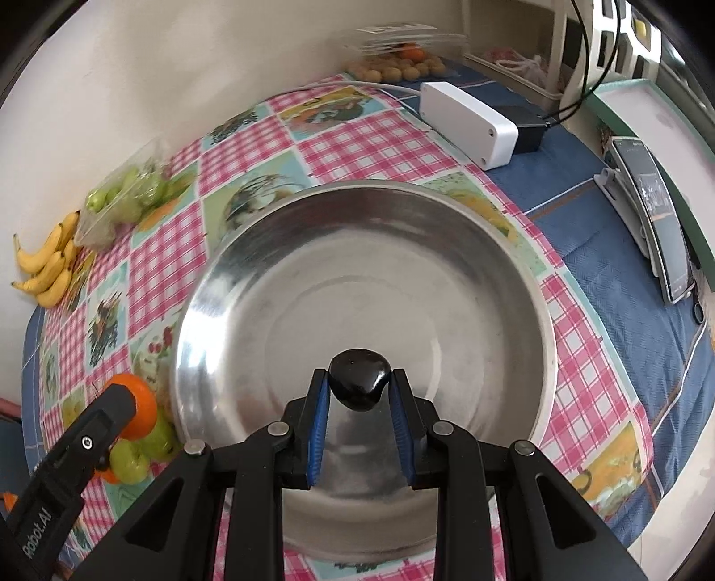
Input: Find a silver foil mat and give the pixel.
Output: I can't answer that: there isn't a silver foil mat in the photo.
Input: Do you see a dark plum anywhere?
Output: yes
